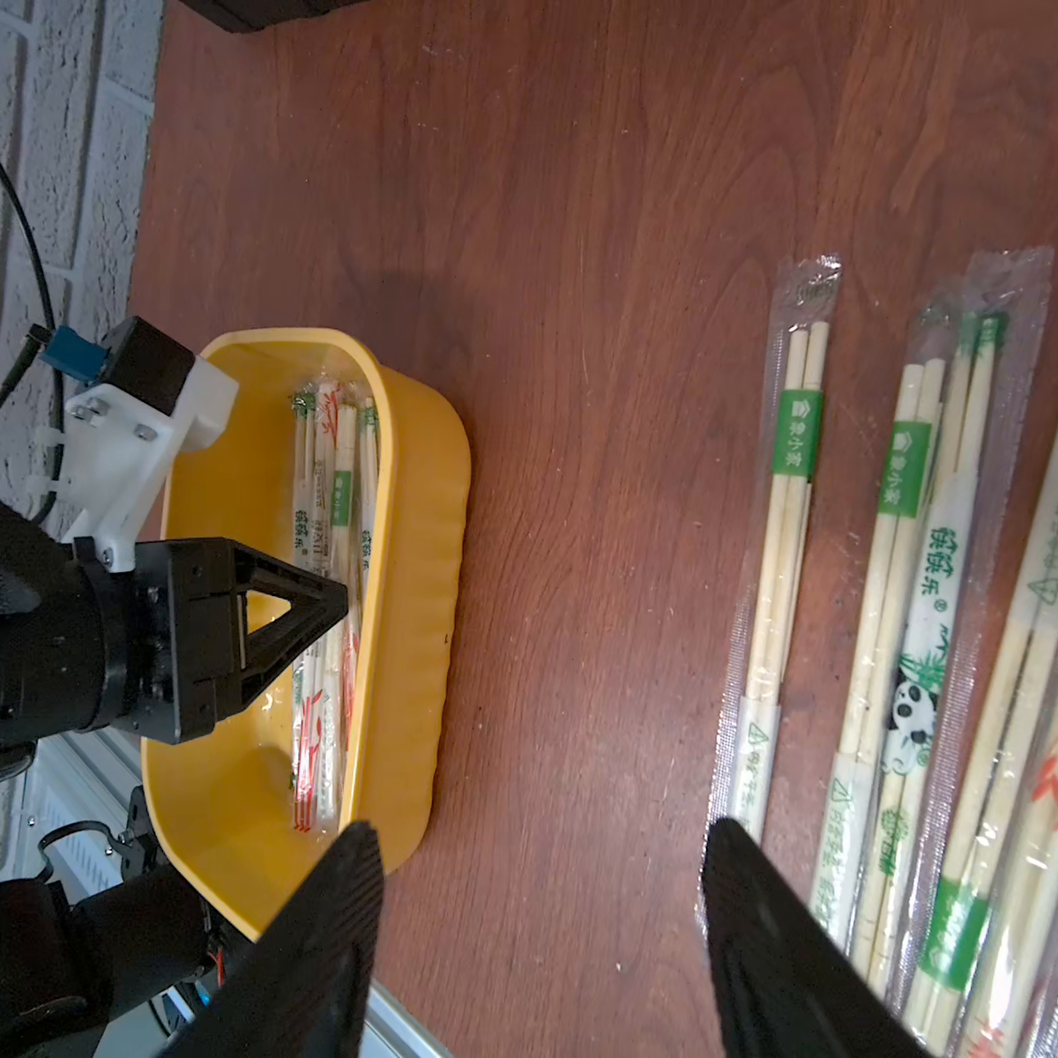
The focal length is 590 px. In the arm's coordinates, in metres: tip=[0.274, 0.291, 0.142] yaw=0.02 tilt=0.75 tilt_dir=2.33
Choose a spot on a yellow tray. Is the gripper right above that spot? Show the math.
Yellow tray: pixel (218, 795)
Spot straight below the gripper: (750, 707)
Offset right in the image ≈ -0.275 m
Offset up in the image ≈ -0.073 m
Image right, in the arm's axes = (cos(yaw), sin(yaw)) = (cos(0.02), sin(0.02)) = (1.000, 0.020)
Image up, in the arm's axes = (-sin(yaw), cos(yaw)) = (-0.020, 1.000)
Move = offset right * image right + offset up * image up = -0.275 * (1.000, 0.020) + (-0.073) * (-0.020, 1.000) = (-0.274, -0.079) m
Goal = tip + move = (0.274, 0.291) + (-0.274, -0.079) = (0.000, 0.212) m
Distance to move = sqrt((-0.274)^2 + (-0.079)^2) = 0.285 m
Lined up (within 0.02 m)? 0.285 >= 0.02, so no
